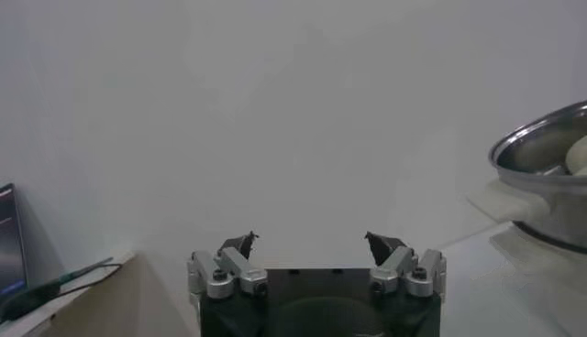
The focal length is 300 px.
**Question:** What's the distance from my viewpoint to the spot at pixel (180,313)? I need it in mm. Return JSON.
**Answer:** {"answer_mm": 708}

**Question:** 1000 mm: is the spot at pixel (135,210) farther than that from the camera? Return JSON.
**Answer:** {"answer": false}

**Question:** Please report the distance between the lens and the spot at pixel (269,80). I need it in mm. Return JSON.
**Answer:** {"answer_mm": 596}

